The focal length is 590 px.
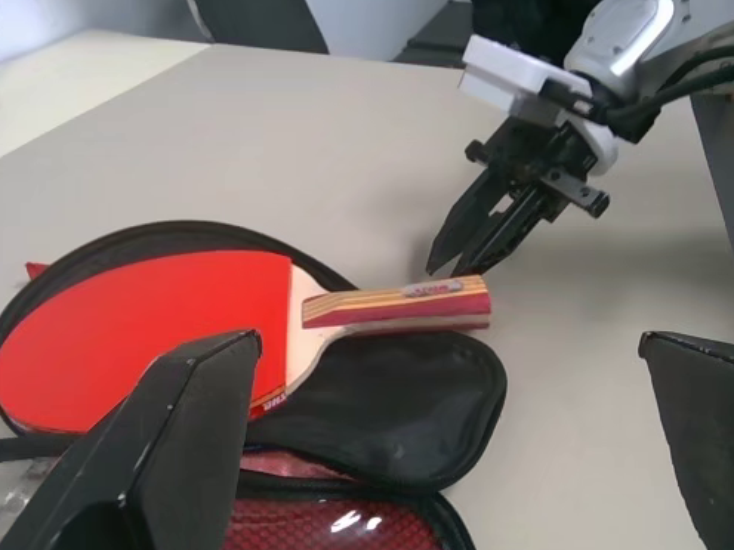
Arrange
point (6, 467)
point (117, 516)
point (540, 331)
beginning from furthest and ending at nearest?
point (540, 331) → point (6, 467) → point (117, 516)

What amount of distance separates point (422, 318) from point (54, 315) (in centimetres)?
19.2

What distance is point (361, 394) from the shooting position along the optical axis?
26.9cm

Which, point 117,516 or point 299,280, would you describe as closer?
point 117,516

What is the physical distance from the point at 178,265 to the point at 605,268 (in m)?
0.259

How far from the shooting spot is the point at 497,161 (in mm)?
311

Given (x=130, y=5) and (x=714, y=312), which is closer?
(x=714, y=312)

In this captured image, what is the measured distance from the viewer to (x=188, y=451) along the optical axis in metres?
0.071

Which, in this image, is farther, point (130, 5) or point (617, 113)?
point (130, 5)

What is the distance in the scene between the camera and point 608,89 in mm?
300

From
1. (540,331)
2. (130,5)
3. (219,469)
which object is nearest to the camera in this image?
(219,469)

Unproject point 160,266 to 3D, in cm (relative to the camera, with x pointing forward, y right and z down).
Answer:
(34.8, -12.0, -0.4)

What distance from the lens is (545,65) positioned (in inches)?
10.58

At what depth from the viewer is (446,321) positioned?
0.298 meters

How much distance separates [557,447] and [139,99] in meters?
0.547

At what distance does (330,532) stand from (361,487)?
2.0cm

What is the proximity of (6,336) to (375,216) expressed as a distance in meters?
0.229

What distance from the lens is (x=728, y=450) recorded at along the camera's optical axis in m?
0.073

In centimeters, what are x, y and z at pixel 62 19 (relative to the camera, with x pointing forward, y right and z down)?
(82.6, -41.2, -34.7)

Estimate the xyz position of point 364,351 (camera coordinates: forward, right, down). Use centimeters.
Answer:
(29.5, -0.1, 3.9)

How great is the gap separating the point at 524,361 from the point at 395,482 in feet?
0.357

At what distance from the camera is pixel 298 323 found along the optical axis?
30.3 cm

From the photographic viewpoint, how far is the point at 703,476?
0.079 meters
